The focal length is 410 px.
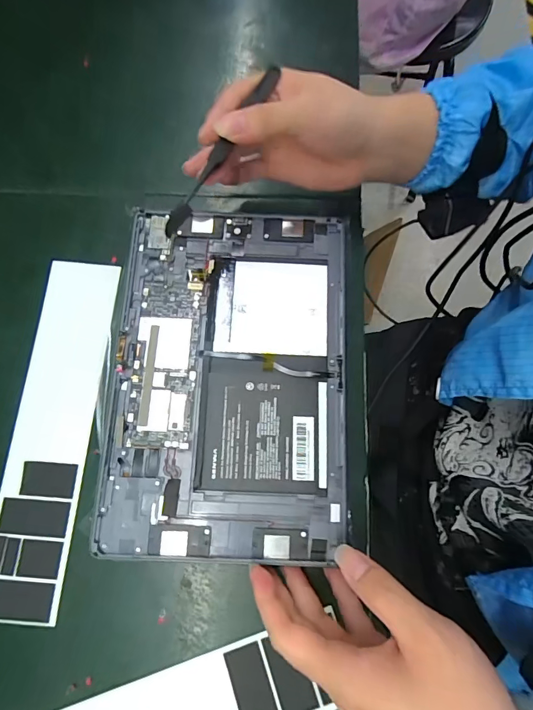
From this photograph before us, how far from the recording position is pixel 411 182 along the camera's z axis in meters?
0.335

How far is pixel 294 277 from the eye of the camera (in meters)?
0.317

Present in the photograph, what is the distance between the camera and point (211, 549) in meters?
0.268

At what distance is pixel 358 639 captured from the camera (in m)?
0.247

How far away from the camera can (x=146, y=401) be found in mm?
291

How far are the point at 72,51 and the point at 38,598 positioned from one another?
47.0 cm

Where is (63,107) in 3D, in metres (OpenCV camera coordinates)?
(-0.187, -0.227, 0.374)

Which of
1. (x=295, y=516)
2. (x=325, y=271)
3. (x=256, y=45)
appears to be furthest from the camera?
(x=256, y=45)

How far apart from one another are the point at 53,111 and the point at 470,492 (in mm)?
484

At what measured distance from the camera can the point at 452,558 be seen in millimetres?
375

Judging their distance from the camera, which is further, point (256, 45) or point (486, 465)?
point (256, 45)

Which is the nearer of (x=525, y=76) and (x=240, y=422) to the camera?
(x=240, y=422)

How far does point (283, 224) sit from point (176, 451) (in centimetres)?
19.3

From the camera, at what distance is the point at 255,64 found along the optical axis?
0.403 metres

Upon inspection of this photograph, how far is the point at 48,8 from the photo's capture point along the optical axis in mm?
394

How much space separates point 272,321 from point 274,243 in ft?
0.214

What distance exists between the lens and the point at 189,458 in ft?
0.927

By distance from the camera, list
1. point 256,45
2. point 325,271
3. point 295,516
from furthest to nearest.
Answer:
point 256,45 > point 325,271 > point 295,516

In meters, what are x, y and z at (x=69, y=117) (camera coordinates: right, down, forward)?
(-0.181, -0.218, 0.374)

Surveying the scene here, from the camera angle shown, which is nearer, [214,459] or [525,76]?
[214,459]

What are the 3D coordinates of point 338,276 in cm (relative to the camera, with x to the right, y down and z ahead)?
(5.6, -6.2, 31.9)

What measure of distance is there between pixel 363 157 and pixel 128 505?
0.955ft

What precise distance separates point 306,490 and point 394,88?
1.274 metres
